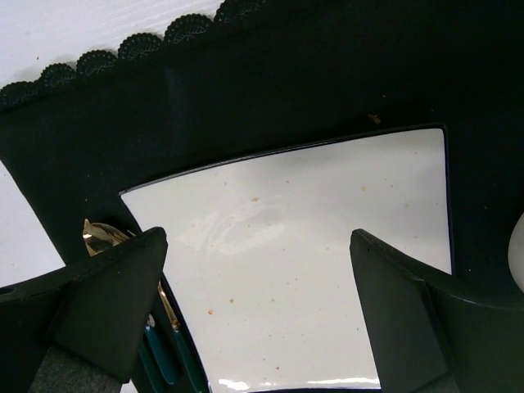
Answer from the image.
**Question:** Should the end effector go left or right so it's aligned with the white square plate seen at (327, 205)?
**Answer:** Going by the photo, right.

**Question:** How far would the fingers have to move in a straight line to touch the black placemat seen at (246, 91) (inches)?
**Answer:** Looks like 4.0 in.

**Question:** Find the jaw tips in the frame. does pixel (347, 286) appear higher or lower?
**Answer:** Pixel (347, 286) is lower in the frame.

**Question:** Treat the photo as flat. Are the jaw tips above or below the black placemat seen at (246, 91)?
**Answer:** In the photo, the jaw tips are below the black placemat seen at (246, 91).

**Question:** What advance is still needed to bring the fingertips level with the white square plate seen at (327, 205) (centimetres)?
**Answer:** 5.2 cm in the pointing direction.

